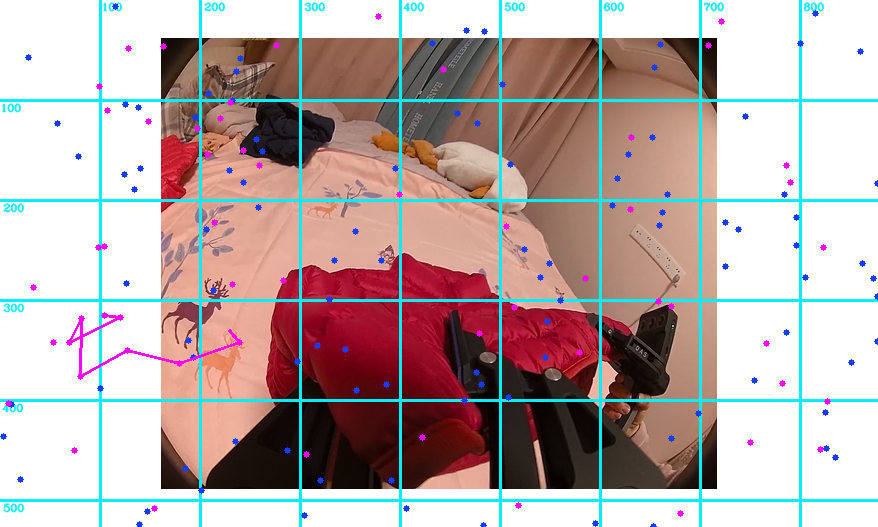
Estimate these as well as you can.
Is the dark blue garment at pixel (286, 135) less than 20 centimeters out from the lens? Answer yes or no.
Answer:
no
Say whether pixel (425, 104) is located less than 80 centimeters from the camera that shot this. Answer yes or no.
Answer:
no
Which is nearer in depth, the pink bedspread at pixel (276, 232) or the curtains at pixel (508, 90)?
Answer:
the pink bedspread
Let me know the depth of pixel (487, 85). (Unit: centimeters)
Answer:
99.9 centimeters
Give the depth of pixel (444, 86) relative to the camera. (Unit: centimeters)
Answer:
98.4 centimeters
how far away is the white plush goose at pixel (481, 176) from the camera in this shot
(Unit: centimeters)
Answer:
82.8 centimeters
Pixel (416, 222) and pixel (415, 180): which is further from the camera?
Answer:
pixel (415, 180)
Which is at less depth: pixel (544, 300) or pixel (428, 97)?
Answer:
pixel (544, 300)
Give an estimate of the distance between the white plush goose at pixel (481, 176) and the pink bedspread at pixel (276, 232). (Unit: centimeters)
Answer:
77.9 centimeters
